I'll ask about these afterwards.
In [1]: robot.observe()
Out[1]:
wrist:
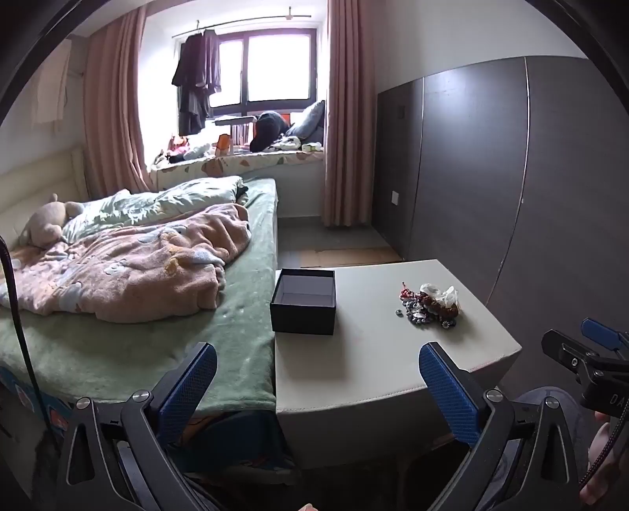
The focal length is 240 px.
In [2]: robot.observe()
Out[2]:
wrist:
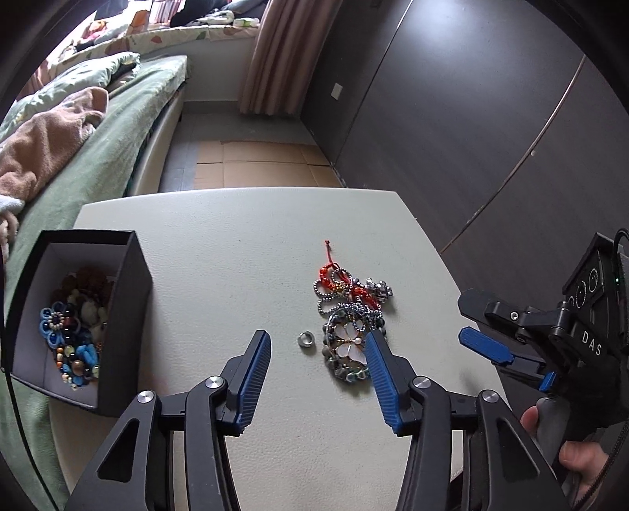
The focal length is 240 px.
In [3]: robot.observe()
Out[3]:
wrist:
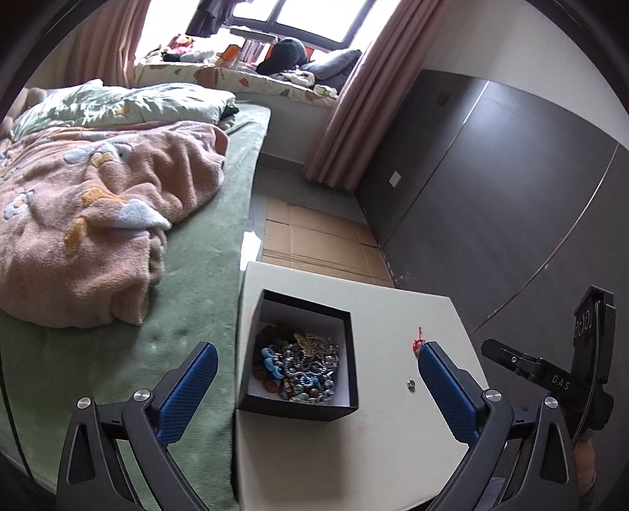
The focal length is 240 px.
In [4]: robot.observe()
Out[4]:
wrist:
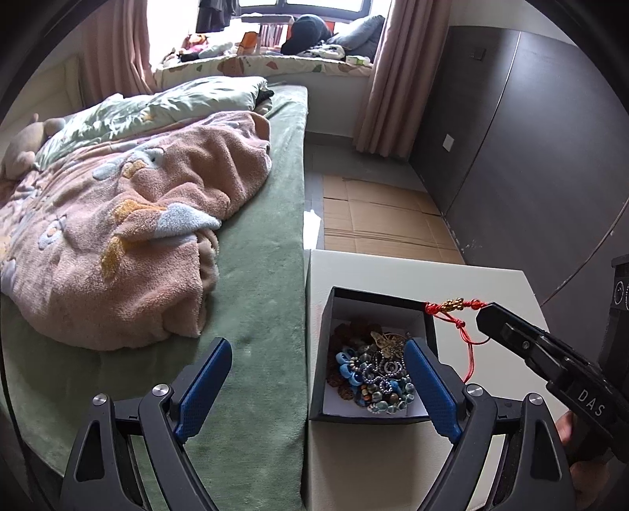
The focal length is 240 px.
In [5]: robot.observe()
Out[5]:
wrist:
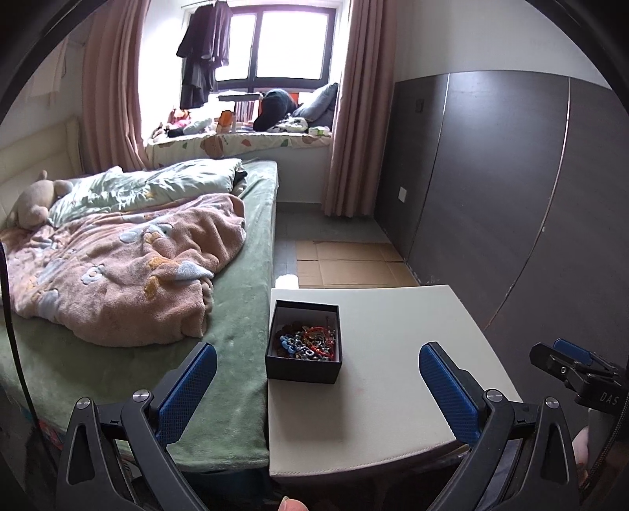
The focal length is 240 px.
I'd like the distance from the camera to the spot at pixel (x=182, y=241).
roughly 0.487 m

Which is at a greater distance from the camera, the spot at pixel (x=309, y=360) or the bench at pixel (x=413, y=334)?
the bench at pixel (x=413, y=334)

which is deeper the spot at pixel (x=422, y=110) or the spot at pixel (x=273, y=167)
the spot at pixel (x=273, y=167)

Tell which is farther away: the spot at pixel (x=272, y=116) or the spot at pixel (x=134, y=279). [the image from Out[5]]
the spot at pixel (x=272, y=116)

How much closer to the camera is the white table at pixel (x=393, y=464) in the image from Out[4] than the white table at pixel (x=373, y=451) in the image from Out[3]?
0.044 m

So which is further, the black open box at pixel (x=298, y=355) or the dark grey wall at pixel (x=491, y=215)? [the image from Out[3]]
the dark grey wall

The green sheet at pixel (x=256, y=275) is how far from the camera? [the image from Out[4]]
roughly 0.287 m

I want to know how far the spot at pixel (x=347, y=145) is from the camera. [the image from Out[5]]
roughly 1.508 m

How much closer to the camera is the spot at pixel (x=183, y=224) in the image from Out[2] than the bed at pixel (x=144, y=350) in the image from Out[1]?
0.125 m

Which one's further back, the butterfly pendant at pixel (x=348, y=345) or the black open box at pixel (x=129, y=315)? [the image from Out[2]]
the butterfly pendant

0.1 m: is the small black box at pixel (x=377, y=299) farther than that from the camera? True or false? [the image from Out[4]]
true

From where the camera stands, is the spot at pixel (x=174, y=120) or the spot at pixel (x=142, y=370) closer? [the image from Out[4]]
the spot at pixel (x=142, y=370)

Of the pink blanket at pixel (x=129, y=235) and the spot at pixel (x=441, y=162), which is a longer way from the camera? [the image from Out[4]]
the spot at pixel (x=441, y=162)

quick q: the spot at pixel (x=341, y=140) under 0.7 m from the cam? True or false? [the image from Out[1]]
false

